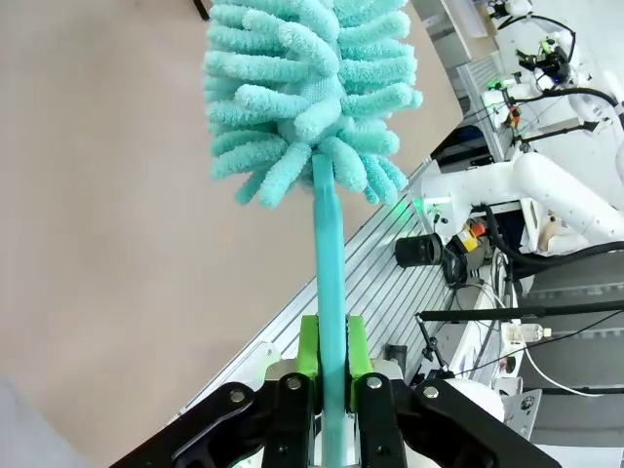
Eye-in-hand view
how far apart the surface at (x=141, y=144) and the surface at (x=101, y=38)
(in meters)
0.142 meters
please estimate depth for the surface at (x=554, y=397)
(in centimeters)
206.6 centimeters
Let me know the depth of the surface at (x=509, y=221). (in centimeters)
211.7 centimeters
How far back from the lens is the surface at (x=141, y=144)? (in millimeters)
336 millimeters
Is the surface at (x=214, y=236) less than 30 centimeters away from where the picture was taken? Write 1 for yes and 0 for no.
0
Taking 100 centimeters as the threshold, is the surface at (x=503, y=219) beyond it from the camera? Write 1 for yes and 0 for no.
1
